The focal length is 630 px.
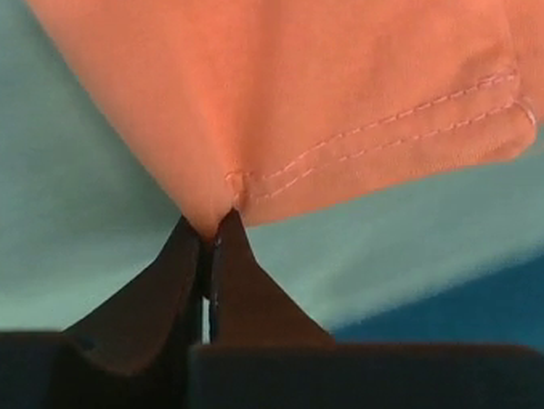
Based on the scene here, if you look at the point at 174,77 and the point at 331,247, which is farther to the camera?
the point at 331,247

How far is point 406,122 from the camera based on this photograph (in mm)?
146

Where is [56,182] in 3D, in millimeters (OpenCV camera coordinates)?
(-47, -5, 134)

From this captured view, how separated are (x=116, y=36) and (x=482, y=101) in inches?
3.32

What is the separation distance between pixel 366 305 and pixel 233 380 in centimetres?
16.3

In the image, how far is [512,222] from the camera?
0.593 feet

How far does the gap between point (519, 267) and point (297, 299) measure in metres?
0.069

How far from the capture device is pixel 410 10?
5.03 inches

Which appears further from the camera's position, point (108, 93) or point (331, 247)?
point (331, 247)

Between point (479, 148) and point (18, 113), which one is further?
point (479, 148)

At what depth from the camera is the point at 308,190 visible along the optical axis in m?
0.150

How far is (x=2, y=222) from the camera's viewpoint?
0.453 ft

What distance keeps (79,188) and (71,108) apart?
2.1cm

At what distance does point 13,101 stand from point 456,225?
4.68 inches

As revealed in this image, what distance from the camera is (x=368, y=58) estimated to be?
13.3 cm

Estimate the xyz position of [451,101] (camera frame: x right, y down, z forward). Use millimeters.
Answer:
(41, -24, 145)

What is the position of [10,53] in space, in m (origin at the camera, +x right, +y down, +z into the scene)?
(-0.049, -0.028, 0.112)

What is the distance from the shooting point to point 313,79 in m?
0.133

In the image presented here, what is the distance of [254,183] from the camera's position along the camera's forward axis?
0.476 ft

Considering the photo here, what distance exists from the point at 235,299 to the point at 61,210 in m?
0.065

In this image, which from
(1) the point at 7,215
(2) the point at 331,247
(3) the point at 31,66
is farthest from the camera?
(2) the point at 331,247

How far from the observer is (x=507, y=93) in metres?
0.146

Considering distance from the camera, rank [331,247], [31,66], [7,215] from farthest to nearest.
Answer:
[331,247] > [7,215] > [31,66]
